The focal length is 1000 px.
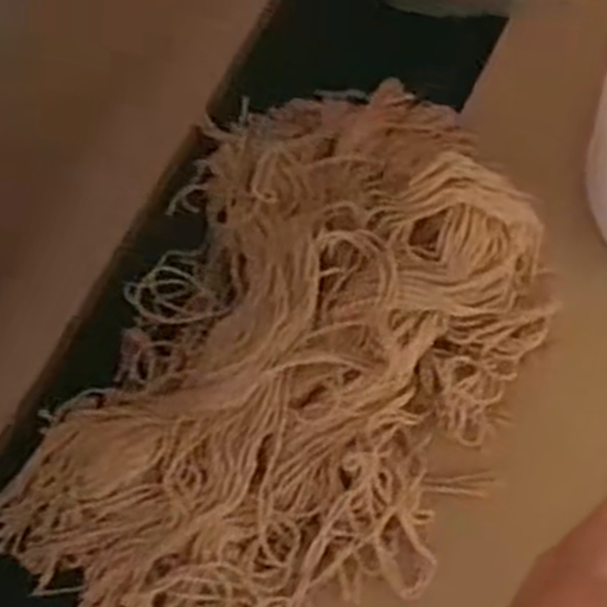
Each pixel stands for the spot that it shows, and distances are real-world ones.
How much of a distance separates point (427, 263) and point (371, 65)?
0.608 ft

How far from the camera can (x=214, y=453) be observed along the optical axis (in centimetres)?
48.4

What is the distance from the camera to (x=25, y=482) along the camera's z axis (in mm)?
528

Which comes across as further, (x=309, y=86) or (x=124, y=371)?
(x=309, y=86)

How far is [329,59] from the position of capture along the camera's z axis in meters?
0.617

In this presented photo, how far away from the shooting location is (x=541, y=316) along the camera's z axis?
0.507 meters

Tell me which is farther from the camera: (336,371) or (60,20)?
(60,20)

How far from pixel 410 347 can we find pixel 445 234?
0.196ft

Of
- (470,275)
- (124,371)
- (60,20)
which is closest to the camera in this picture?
(470,275)

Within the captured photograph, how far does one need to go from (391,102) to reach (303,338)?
14.2cm

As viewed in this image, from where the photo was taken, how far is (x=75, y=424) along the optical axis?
0.512 metres

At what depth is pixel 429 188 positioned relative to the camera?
473 mm

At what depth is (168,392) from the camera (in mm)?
517

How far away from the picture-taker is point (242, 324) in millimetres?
507

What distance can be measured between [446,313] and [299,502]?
119mm

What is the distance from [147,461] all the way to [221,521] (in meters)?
0.045

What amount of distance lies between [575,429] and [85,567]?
0.262 m

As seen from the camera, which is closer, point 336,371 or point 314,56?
point 336,371

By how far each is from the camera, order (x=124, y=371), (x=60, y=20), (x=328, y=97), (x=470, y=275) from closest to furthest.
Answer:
(x=470, y=275), (x=124, y=371), (x=328, y=97), (x=60, y=20)

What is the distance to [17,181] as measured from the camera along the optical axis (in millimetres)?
798

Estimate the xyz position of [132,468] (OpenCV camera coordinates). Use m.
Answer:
(-0.081, 0.079, 0.482)

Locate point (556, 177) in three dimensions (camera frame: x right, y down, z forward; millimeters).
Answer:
(172, -85, 675)

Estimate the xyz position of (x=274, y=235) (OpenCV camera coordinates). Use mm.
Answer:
(-14, -33, 504)
